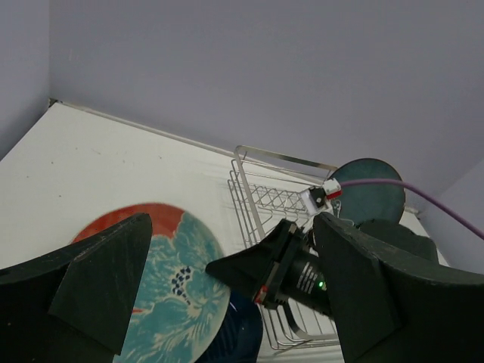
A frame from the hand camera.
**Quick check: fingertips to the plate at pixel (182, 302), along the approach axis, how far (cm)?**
3.0

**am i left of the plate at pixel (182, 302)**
No.

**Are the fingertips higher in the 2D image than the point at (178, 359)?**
Yes.

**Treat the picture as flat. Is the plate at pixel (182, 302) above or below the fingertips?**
Below.

